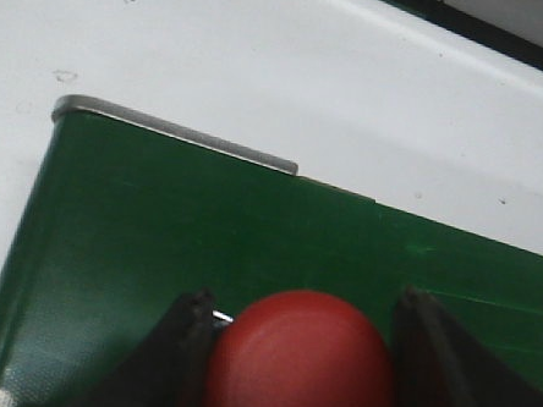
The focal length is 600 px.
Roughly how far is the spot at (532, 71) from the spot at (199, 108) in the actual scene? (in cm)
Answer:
22.2 cm
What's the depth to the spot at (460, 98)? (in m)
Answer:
0.345 m
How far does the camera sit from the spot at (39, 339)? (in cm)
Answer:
16.5 cm
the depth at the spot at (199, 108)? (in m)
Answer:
0.284 m
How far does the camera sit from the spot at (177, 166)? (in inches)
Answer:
7.7 in
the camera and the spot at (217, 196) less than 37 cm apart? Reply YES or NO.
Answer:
YES
